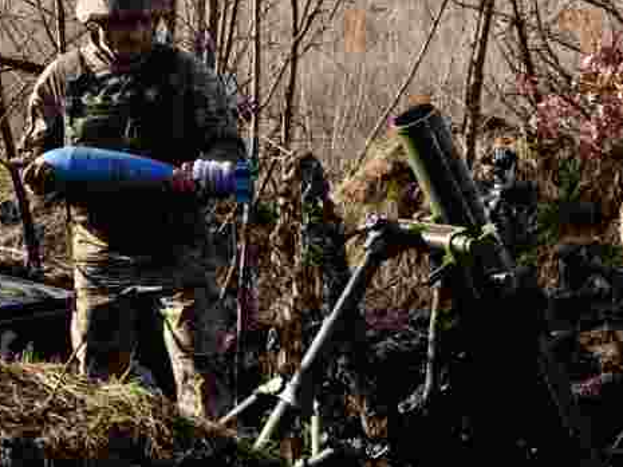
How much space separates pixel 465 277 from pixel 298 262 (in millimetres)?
731

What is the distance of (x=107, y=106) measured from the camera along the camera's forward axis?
4.70 metres

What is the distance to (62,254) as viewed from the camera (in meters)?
7.38

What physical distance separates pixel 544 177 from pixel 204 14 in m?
1.66

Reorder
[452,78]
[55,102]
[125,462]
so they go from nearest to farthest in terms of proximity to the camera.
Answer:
[125,462] < [55,102] < [452,78]

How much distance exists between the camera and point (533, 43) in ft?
20.9

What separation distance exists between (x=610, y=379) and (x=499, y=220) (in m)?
1.19

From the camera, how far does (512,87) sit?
265 inches

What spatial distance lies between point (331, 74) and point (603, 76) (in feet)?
12.9

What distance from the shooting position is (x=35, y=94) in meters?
4.88

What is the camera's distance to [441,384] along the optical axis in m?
4.39

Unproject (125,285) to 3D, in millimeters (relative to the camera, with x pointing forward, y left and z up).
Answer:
(4880, 631, -177)

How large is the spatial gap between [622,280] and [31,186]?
248cm

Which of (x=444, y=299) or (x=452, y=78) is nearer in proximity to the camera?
(x=444, y=299)

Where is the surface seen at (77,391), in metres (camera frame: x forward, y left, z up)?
(4.27, 0.69, -0.47)

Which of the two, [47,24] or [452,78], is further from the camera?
[452,78]

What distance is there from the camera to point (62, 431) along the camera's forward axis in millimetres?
4045

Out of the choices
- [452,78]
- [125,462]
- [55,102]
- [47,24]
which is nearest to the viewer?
[125,462]

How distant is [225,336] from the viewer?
5.38 metres

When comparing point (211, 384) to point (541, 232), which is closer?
point (211, 384)

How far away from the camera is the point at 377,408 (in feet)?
14.6

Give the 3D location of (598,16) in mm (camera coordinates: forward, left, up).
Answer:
(6081, -1259, 956)

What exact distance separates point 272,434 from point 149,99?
1.21 metres
